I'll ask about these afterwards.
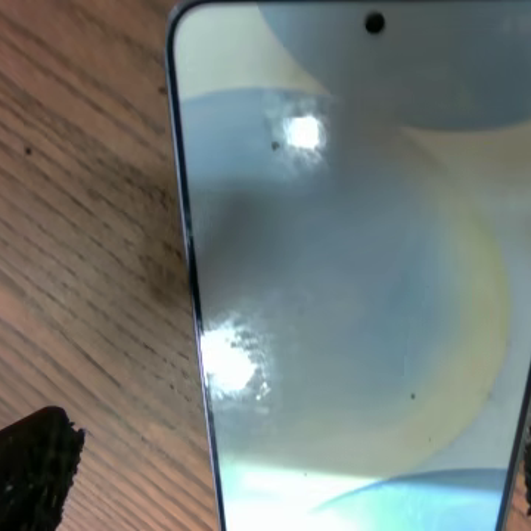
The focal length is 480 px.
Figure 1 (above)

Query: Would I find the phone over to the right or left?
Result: right
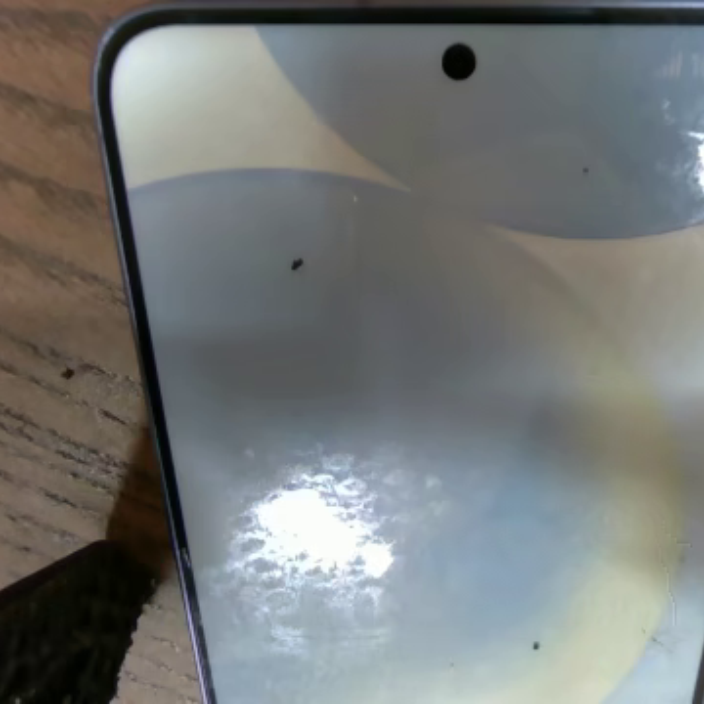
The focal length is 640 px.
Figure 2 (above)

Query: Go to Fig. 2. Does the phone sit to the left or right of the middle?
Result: right
